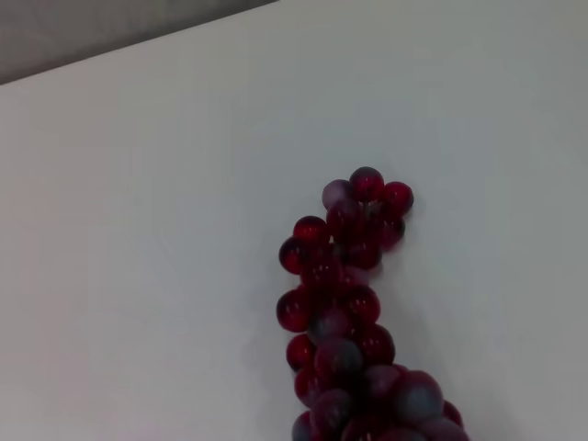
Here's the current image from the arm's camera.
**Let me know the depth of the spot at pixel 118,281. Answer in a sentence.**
In this image, the depth of the spot at pixel 118,281 is roughly 30.0 cm.

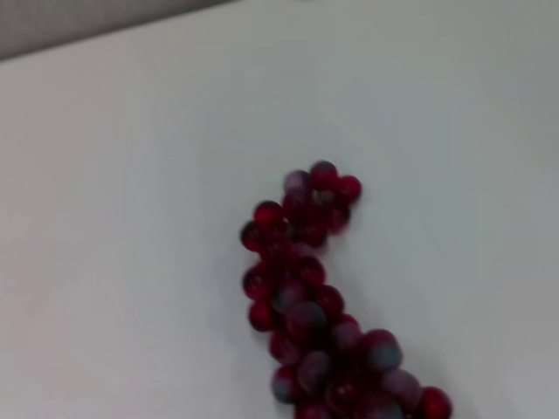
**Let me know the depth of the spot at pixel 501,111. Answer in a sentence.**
In this image, the depth of the spot at pixel 501,111 is roughly 34.6 cm.

